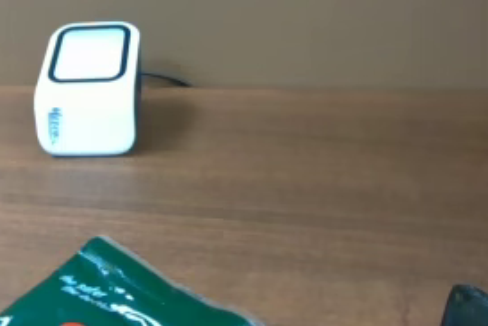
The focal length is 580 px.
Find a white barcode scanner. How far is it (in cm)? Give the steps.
Position in the image: (88, 74)
Opposite edges: (36, 88), (138, 88)
Size in the image = 138 - 36 = 102 px
Physical size: about 9.1 cm
Depth = focal length * physical size / size in the image = 580 * 9.1 / 102 = 51.7 cm
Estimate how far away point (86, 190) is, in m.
0.473
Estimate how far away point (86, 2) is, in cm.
63.1
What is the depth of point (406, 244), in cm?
38.7
